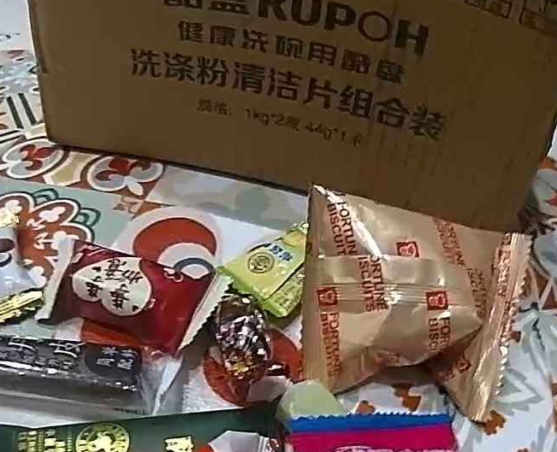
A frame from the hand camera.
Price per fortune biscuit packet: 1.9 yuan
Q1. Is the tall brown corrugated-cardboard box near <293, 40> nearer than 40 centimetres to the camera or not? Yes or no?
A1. yes

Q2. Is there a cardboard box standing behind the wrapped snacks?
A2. Yes, a brown cardboard box stands behind them.

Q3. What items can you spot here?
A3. I can see a brown cardboard box, a gold fortune biscuit packet, a dark red packet, a small green packet, a shiny twist-wrapped sweet, a clear-wrapped dark bar and a few other colourful wrappers.

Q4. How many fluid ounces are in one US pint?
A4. 16 US fluid ounces

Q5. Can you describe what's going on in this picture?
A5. A handful of individually wrapped snacks and sweets lies scattered on a colourful patterned surface. Behind them stands a brown cardboard box printed with dark lettering, mostly Chinese characters.

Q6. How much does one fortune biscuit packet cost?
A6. One fortune biscuit packet costs 1.9 yuan.

